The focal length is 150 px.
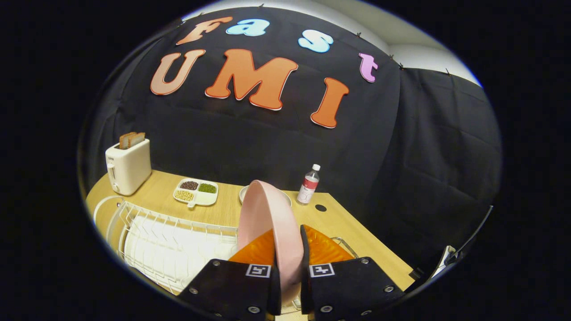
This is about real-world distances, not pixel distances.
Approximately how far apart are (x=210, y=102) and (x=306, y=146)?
1.605ft

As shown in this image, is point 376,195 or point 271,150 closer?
point 271,150

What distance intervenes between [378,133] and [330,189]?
0.498 m

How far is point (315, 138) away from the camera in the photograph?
0.681m

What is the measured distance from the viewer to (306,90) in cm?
57.6

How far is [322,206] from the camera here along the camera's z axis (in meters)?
0.601

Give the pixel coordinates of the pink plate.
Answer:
(272, 223)

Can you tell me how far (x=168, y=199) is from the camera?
1.116 ft

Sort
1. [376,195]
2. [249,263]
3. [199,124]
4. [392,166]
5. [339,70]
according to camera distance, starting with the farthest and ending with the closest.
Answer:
[376,195] → [392,166] → [339,70] → [199,124] → [249,263]

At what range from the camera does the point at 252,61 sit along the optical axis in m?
0.450

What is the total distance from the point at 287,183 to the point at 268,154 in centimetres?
20.1

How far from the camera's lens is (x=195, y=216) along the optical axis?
32.9cm

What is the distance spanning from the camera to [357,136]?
74.3cm

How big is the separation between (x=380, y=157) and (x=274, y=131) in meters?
0.686

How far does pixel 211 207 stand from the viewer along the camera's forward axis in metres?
0.401

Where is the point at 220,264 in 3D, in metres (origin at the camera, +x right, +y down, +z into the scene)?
(-0.041, 0.068, 0.061)

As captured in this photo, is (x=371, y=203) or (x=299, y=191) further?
(x=371, y=203)

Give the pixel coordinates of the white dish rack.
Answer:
(169, 245)

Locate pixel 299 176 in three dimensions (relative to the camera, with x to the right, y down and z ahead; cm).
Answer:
(5.1, 6.0, 73.2)
